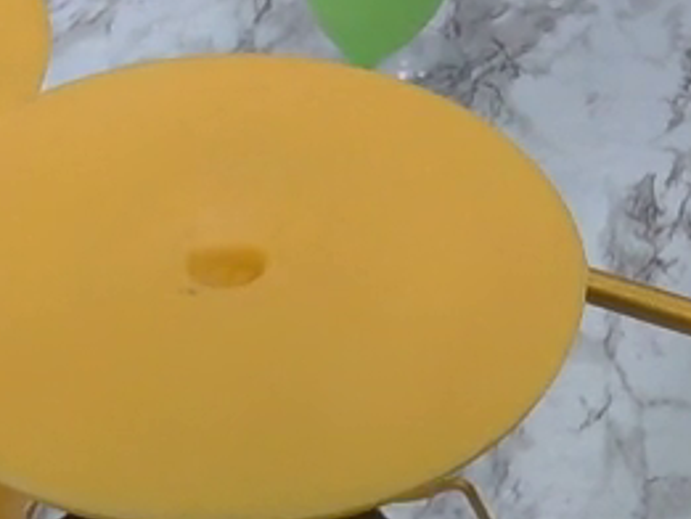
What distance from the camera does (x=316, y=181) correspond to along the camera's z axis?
11.9 cm

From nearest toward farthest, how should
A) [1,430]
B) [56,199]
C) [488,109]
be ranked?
[1,430], [56,199], [488,109]

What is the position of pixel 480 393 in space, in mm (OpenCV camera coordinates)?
(12, 12, 96)

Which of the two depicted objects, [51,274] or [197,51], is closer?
[51,274]

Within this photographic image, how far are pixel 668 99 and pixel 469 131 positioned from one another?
56.2 cm

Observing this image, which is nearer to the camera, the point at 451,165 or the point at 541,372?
the point at 541,372

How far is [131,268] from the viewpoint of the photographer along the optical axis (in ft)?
0.353

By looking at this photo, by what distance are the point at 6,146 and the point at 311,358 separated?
4.6 cm

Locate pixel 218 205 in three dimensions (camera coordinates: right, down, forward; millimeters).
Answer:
(-14, -6, 116)

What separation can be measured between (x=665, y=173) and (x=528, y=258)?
0.529m

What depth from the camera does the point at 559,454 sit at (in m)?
0.487

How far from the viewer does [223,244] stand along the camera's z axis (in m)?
0.111

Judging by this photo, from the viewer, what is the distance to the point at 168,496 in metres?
0.088

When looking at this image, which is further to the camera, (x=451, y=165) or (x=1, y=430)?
(x=451, y=165)

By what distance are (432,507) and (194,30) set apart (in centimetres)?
34.4

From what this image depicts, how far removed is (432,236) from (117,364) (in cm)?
3.6

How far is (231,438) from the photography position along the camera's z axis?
3.66 inches

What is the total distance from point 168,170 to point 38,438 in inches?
1.52

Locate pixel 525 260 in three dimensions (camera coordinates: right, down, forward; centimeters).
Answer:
(1.9, 0.0, 10.9)

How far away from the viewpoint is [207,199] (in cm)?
11.6

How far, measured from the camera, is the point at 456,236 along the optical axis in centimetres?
11.2

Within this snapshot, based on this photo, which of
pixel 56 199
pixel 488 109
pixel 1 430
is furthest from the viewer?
pixel 488 109

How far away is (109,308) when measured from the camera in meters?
0.104
